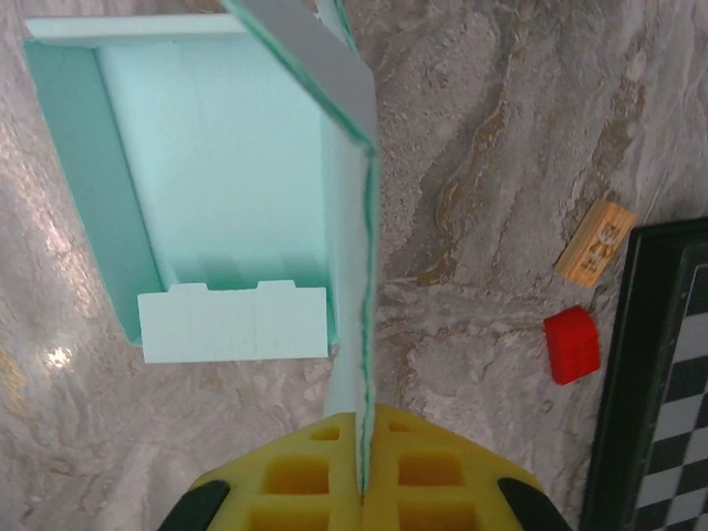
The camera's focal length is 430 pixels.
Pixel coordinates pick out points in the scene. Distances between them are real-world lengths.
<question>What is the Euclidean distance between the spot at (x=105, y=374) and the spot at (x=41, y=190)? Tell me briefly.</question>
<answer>Around 11.6 centimeters, point to point.</answer>
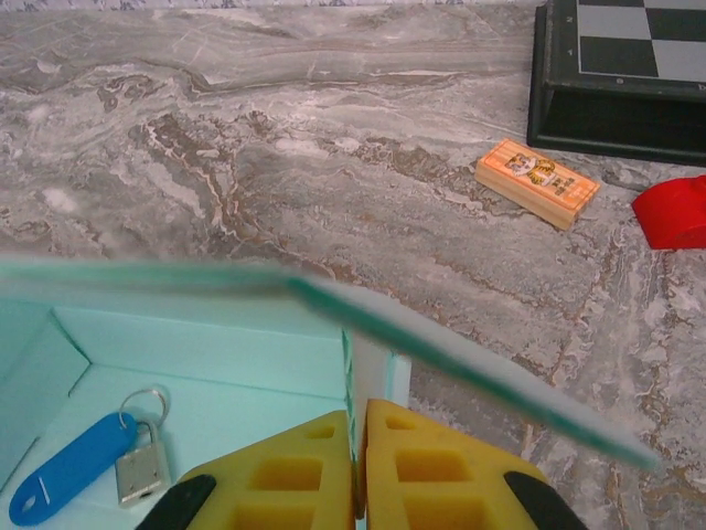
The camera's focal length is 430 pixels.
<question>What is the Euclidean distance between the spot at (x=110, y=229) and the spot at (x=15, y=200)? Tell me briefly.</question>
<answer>Around 8.0 centimeters, point to point.</answer>
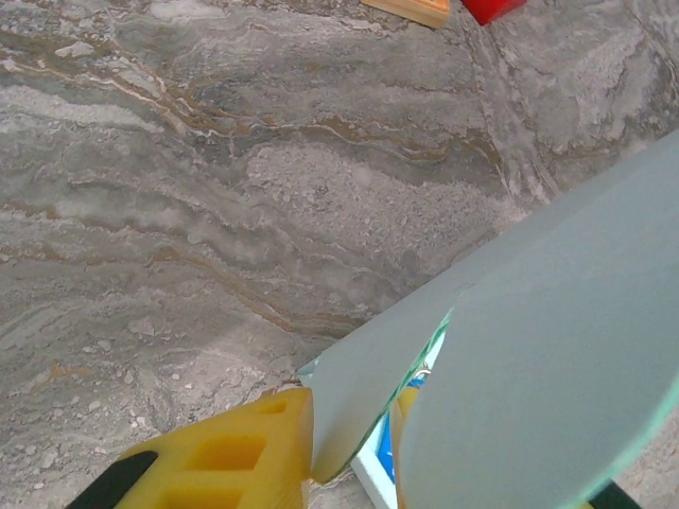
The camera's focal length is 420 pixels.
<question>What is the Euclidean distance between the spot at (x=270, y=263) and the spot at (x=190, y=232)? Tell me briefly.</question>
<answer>Around 4.0 centimeters, point to point.</answer>
